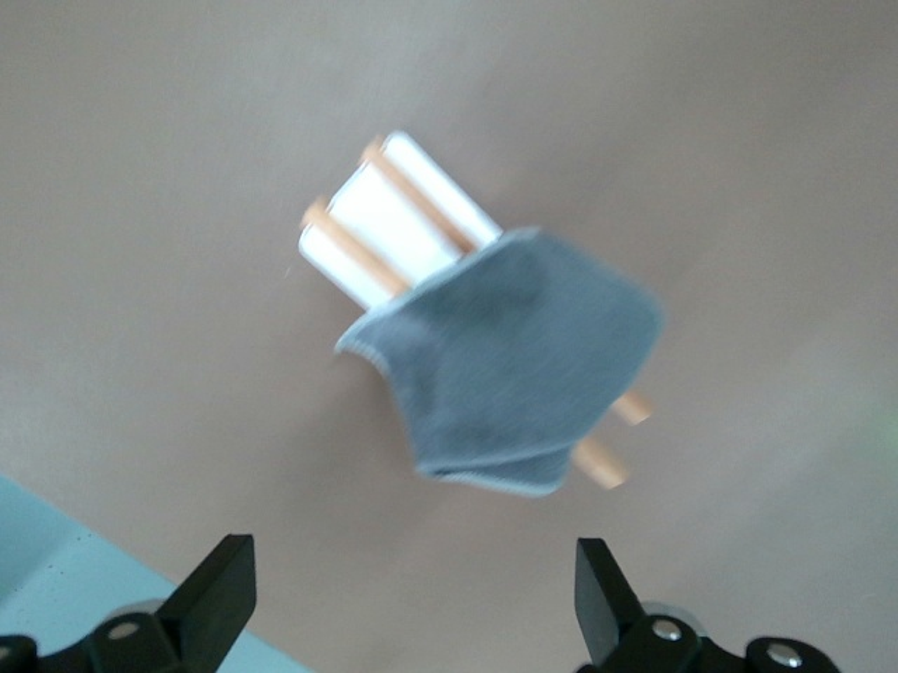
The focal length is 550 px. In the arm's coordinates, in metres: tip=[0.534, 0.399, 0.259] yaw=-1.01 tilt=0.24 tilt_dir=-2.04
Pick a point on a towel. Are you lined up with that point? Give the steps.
Towel: pixel (512, 365)
Going straight down, the gripper lands at: (402, 381)
Gap right in the image ≈ 0.059 m
Gap up in the image ≈ 0.010 m
Image right, in the arm's axes = (cos(yaw), sin(yaw)) = (cos(-1.01), sin(-1.01)) = (0.532, -0.847)
Image up, in the arm's axes = (-sin(yaw), cos(yaw)) = (0.847, 0.532)
Move = gap right × image right + gap up × image up = 0.059 × (0.532, -0.847) + 0.010 × (0.847, 0.532) = (0.040, -0.045) m
New position = tip + move = (0.534, 0.399) + (0.040, -0.045) = (0.574, 0.354) m
Length of the move = √(0.040² + (-0.045)²) = 0.060 m
Lined up (within 0.02 m)? 0.060 ≥ 0.02, so no
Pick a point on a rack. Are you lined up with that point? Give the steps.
Rack: pixel (387, 232)
Going straight down, the gripper lands at: (402, 381)
Gap right in the image ≈ -0.003 m
Gap up in the image ≈ 0.072 m
Image right, in the arm's axes = (cos(yaw), sin(yaw)) = (cos(-1.01), sin(-1.01)) = (0.532, -0.847)
Image up, in the arm's axes = (-sin(yaw), cos(yaw)) = (0.847, 0.532)
Move = gap right × image right + gap up × image up = -0.003 × (0.532, -0.847) + 0.072 × (0.847, 0.532) = (0.059, 0.041) m
New position = tip + move = (0.534, 0.399) + (0.059, 0.041) = (0.593, 0.440) m
Length of the move = √(0.059² + 0.041²) = 0.072 m
Lined up (within 0.02 m)? 0.072 ≥ 0.02, so no
